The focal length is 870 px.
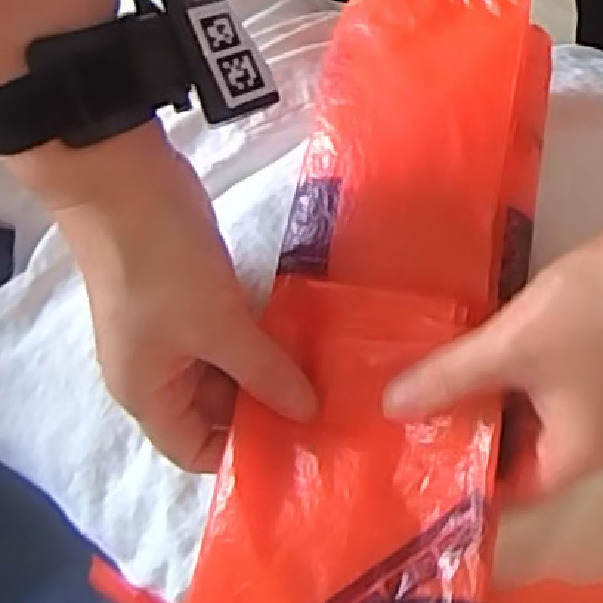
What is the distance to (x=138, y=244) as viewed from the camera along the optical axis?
305mm

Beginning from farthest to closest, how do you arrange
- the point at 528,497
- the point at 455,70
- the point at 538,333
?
the point at 455,70 → the point at 528,497 → the point at 538,333

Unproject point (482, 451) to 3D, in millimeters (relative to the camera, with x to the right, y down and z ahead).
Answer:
(65, 53, 308)

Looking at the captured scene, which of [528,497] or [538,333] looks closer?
[538,333]

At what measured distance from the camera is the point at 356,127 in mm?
369

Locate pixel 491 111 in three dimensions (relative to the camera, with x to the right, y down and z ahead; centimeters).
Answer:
(7.9, -8.0, 35.2)

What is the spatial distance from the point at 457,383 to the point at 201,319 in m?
0.091

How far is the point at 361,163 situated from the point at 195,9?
91 mm

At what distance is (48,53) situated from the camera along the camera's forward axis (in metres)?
0.287

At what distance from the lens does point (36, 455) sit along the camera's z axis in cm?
41.7

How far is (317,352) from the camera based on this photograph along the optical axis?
34.0 centimetres

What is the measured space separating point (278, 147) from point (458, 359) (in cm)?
16.6

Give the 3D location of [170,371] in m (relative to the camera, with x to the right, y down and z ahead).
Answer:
(-0.046, 0.025, 0.332)

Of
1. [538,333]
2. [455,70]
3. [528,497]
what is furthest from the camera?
[455,70]

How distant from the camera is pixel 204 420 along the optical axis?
1.143 feet

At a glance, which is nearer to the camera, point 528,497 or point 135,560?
point 528,497

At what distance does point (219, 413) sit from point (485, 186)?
0.452 feet

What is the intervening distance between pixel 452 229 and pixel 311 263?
0.060m

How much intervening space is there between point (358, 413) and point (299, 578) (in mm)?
60

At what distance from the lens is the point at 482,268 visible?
333mm

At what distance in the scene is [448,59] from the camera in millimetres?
367

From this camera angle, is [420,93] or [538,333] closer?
[538,333]

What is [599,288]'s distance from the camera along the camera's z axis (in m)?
0.270
